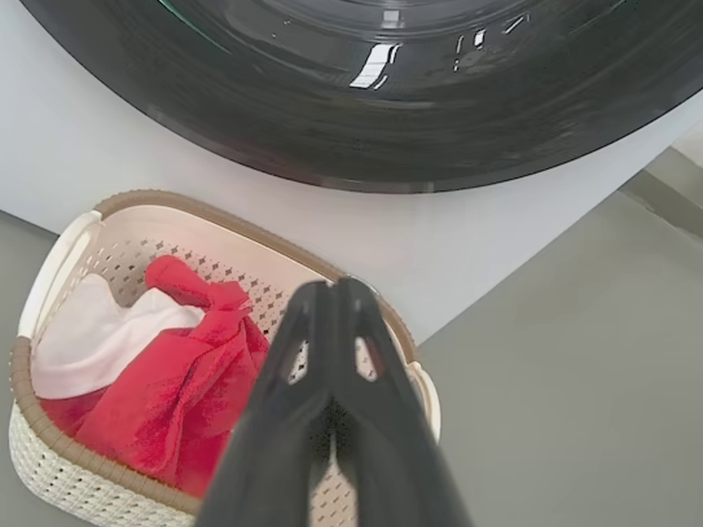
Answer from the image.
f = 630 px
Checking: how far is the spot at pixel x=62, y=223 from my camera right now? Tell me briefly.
The spot at pixel x=62, y=223 is at a depth of 21.7 in.

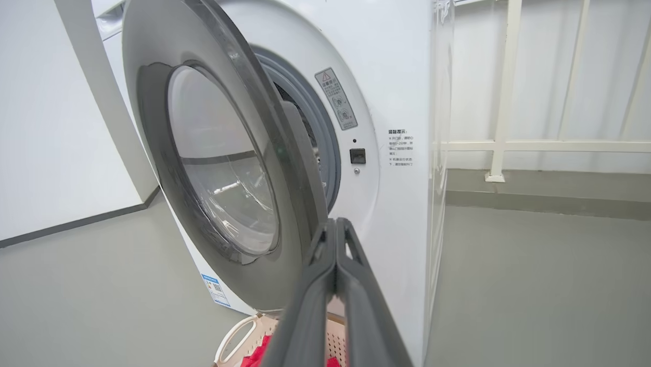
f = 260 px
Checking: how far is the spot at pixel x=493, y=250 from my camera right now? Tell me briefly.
The spot at pixel x=493, y=250 is at a depth of 32.9 in.

